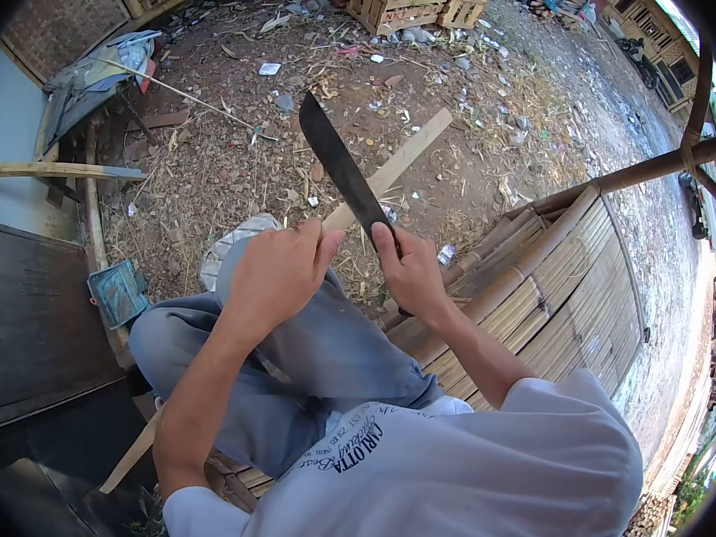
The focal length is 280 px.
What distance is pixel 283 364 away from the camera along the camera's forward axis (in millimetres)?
308

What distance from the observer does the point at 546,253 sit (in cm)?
63.8

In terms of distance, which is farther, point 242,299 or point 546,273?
point 546,273

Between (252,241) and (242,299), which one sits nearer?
(242,299)

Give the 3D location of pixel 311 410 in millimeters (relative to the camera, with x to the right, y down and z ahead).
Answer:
(-70, 220, 383)

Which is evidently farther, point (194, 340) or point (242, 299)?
point (194, 340)

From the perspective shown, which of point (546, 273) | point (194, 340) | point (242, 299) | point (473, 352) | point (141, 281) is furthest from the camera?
point (141, 281)

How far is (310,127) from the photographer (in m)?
0.232

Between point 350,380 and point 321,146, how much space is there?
26.2cm

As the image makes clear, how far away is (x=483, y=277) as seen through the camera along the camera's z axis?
39.31 inches

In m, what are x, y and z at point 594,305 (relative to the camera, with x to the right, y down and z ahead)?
(0.775, 0.125, 0.646)

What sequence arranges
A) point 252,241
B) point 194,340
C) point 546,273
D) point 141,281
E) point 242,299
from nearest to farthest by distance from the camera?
point 242,299 < point 252,241 < point 194,340 < point 546,273 < point 141,281

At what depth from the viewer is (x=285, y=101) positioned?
124.8 centimetres

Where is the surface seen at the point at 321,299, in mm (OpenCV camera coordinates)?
(-41, 35, 307)

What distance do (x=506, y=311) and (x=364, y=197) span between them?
1.688ft

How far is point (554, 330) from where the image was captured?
613 millimetres

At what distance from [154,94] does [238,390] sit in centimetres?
192.3

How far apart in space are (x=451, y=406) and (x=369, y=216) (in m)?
0.350

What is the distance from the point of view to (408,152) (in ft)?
0.982

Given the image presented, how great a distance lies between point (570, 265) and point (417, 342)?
54.3 centimetres

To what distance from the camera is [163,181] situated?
43.70 inches

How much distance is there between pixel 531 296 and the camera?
613mm

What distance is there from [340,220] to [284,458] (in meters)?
0.327
